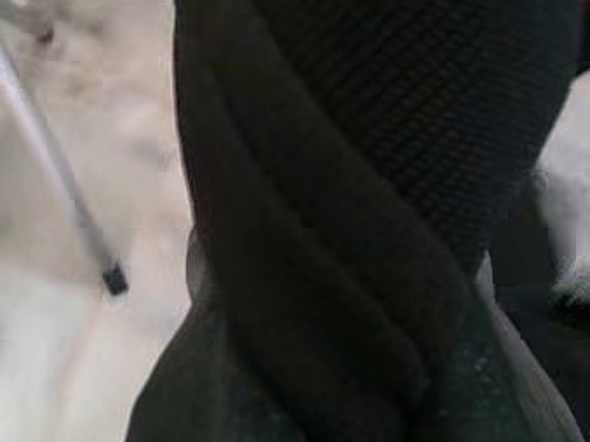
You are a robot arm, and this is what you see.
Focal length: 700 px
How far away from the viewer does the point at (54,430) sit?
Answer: Roughly 0.753 metres.
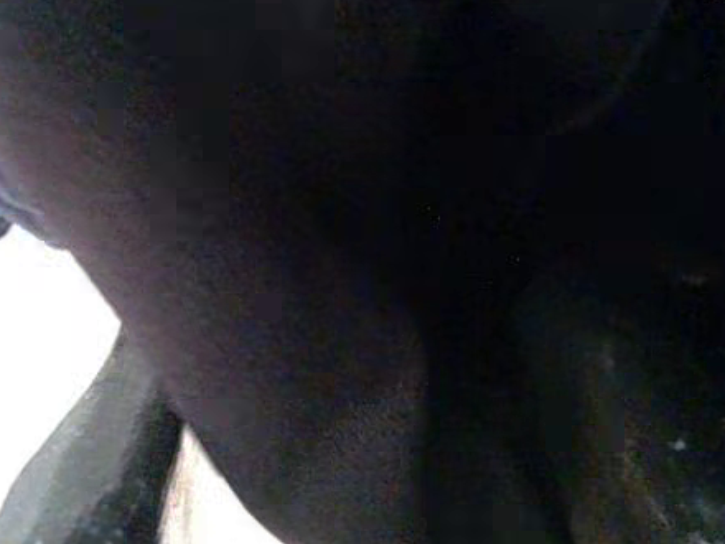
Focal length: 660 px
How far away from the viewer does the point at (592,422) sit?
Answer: Roughly 0.066 metres.
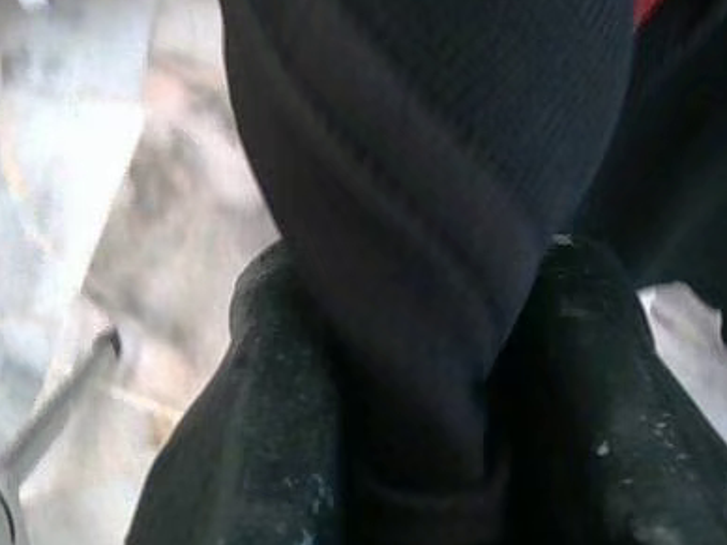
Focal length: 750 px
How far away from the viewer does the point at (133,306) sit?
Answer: Roughly 0.840 metres.
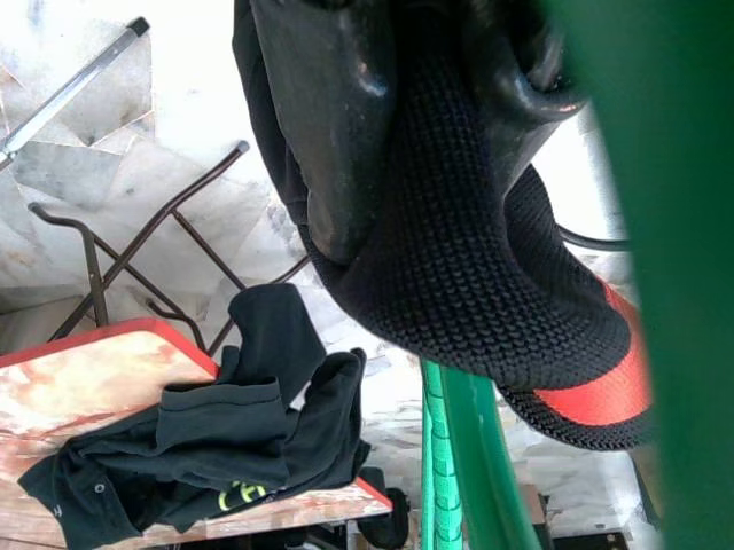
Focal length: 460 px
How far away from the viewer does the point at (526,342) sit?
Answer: Roughly 0.066 metres.
